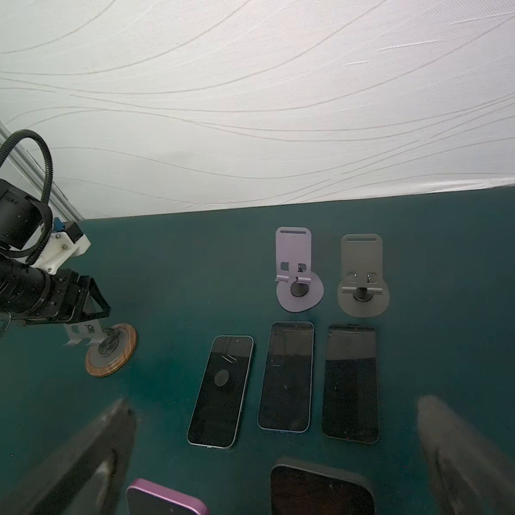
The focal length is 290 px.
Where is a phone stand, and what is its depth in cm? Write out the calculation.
Pixel: (301, 290)
Edge pixels: (296, 227), (301, 311)
Size in pixels = √((301 - 296)² + (311 - 227)²) = 84 px
Physical size ≈ 13.7 cm
Distance from the camera = focal length × physical size / size in pixels = 290 × 13.7 / 84 = 47.3 cm
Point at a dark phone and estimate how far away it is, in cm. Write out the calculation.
Pixel: (349, 395)
Edge pixels: (324, 384), (377, 384)
Size in pixels = 377 - 324 = 53 px
Physical size ≈ 6.9 cm
Distance from the camera = focal length × physical size / size in pixels = 290 × 6.9 / 53 = 37.8 cm
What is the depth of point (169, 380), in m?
0.46
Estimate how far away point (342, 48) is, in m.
0.48
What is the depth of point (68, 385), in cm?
49.4
